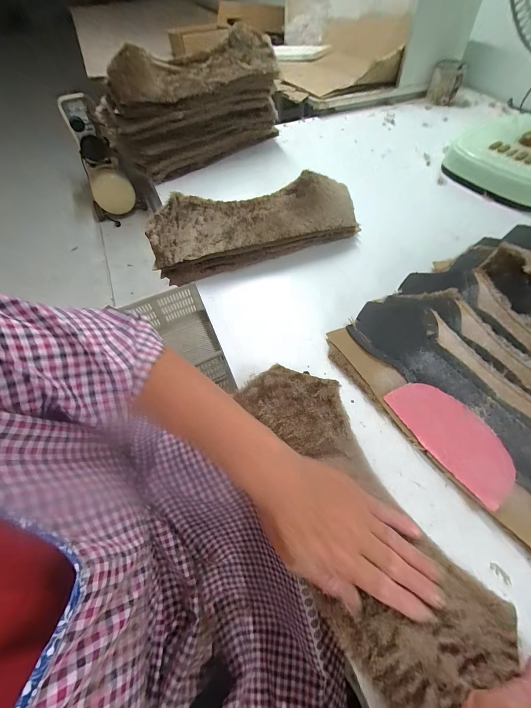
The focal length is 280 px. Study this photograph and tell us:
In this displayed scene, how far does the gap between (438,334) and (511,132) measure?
728 mm

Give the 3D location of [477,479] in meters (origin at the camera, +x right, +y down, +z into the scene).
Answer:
(0.210, 0.124, 0.274)

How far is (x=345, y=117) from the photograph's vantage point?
0.788 m

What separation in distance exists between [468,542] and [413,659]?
4.37 inches

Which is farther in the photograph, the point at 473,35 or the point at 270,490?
the point at 473,35

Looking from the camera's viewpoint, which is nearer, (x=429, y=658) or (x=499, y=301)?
(x=429, y=658)

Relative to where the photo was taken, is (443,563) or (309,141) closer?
(443,563)

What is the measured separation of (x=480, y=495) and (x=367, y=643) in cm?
16.7

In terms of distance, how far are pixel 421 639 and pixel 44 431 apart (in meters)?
0.340

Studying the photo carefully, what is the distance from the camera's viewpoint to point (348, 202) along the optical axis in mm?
474

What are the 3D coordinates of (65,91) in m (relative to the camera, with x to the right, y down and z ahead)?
(-1.036, -1.359, 1.433)

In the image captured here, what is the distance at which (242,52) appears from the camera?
61.5cm

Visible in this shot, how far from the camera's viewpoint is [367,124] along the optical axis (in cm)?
75.1

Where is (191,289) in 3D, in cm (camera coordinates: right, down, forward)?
(-32.5, -28.7, 122.3)

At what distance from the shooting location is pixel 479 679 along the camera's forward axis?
0.688 ft

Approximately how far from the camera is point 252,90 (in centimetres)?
60.1

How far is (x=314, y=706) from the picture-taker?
1.087 feet

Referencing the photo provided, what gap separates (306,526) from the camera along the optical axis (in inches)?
9.05

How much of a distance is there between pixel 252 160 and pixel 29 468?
2.402ft

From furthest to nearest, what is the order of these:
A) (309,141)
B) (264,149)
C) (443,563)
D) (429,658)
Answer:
(309,141) > (264,149) > (443,563) > (429,658)

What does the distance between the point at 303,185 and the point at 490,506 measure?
1.684 ft

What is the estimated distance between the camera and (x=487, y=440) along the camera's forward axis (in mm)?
278

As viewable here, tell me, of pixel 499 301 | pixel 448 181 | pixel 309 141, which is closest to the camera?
pixel 499 301
